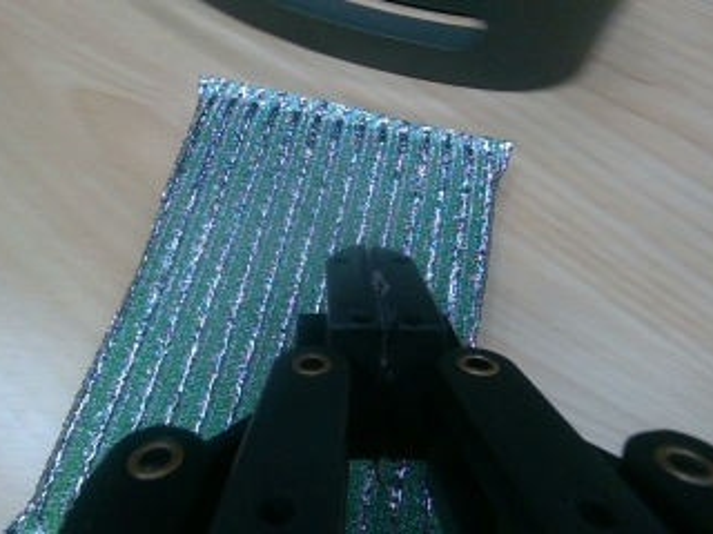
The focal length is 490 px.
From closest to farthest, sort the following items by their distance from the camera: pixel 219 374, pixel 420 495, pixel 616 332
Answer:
pixel 420 495, pixel 219 374, pixel 616 332

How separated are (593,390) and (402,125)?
9.3 cm

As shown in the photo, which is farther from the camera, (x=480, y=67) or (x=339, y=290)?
(x=480, y=67)

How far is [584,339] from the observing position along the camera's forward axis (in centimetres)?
13.3

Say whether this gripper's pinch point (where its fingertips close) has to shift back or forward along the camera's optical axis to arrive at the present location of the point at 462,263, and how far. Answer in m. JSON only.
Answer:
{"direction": "forward", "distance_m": 0.025}

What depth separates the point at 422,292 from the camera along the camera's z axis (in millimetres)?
90

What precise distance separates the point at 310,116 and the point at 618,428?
12.1cm

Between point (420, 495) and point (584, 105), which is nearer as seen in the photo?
point (420, 495)

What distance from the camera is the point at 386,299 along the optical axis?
0.289 ft

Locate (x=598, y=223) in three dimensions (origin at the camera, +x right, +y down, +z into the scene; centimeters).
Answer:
(7.1, -1.3, 14.9)

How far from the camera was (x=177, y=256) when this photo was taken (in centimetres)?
13.0

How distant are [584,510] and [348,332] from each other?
0.041 meters

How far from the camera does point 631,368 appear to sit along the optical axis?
13.1cm

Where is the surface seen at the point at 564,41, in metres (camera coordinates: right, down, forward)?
(0.074, -0.081, 0.179)

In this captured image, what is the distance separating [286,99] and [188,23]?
52 millimetres

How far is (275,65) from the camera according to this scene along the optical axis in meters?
0.164

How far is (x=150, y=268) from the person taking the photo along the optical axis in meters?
0.128

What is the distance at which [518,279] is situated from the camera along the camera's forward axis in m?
0.138

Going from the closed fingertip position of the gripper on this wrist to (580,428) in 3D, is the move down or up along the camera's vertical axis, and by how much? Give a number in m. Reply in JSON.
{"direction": "down", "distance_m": 0.033}

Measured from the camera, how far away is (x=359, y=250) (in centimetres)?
11.6

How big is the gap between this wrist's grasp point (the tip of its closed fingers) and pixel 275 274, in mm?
23

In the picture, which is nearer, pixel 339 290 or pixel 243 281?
pixel 339 290

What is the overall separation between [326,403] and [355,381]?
0.017 m

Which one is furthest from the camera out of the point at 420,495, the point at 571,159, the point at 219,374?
the point at 571,159

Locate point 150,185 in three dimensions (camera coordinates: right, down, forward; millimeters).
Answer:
(-61, -24, 140)

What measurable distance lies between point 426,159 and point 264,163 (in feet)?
0.159

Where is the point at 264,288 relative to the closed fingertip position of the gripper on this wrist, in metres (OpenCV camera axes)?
(-0.023, -0.001, 0.006)
